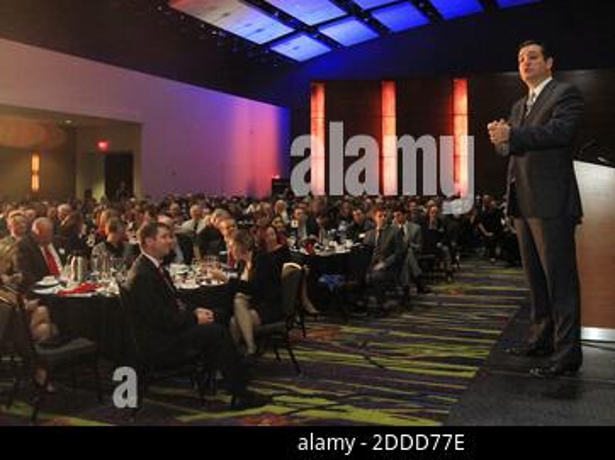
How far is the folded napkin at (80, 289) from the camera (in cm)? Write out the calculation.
Edges: (58, 290), (98, 287)
Real span ≈ 29.2 cm
Apparent span = √((98 − 58)² + (290 − 287)²) = 40 px
Focal length ≈ 670 px
Distance = focal length × real span ÷ apparent span = 670 × 29.2 ÷ 40 = 489.1 cm
